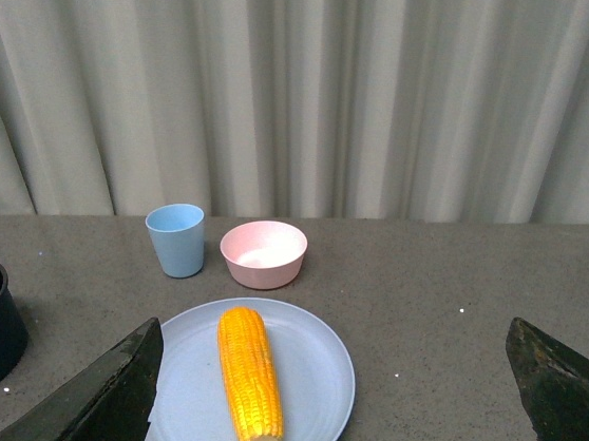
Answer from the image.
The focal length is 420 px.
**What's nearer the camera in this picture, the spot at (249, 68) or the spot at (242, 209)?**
The spot at (249, 68)

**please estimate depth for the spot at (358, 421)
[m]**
0.384 m

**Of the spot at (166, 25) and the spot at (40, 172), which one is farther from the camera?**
The spot at (40, 172)

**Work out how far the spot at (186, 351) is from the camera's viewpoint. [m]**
0.447 m

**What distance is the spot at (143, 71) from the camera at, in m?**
0.609 m

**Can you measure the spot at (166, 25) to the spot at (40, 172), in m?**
0.344 m

